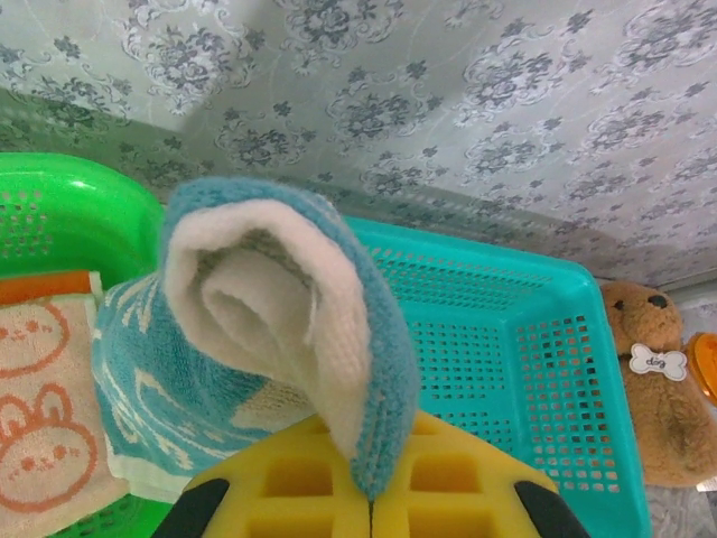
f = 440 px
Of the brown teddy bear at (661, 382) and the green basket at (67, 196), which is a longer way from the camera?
the brown teddy bear
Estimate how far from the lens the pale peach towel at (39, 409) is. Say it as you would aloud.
twenty-five centimetres
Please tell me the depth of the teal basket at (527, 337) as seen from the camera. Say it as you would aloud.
forty-nine centimetres
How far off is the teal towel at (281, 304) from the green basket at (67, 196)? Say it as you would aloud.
twenty-five centimetres
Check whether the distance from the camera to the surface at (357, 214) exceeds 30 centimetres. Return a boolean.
true
